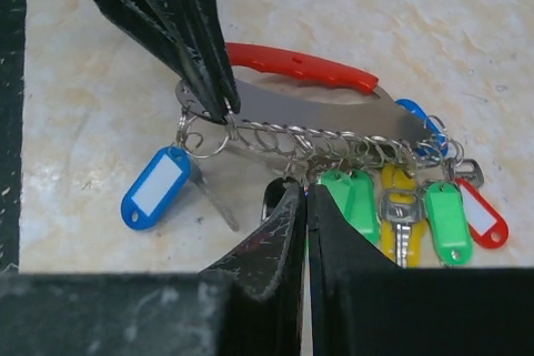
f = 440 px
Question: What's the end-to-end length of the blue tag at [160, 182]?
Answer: 46 mm

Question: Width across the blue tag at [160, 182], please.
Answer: 21 mm

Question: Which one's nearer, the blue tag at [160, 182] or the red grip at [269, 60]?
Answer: The blue tag

